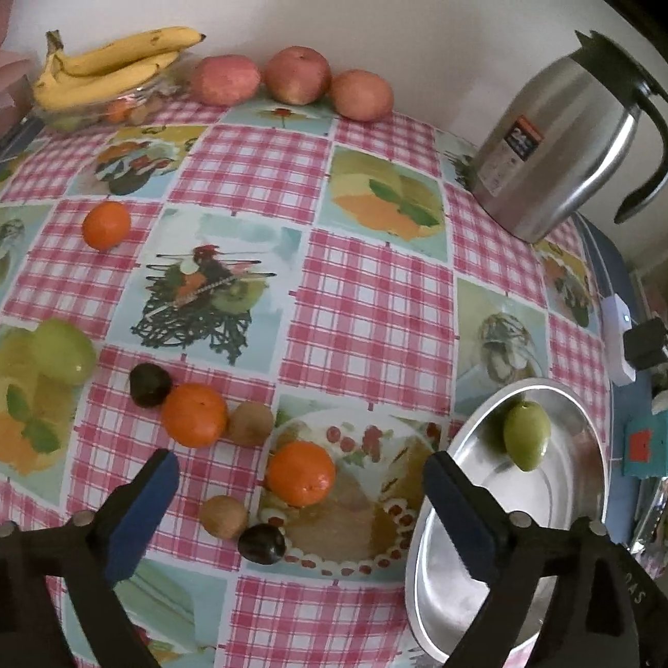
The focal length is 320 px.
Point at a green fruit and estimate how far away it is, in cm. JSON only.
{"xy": [63, 351], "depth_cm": 14.5}
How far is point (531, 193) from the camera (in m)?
0.21
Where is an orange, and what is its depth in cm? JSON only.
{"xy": [301, 486], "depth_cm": 14.9}
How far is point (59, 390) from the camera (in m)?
0.17
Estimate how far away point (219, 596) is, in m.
0.15
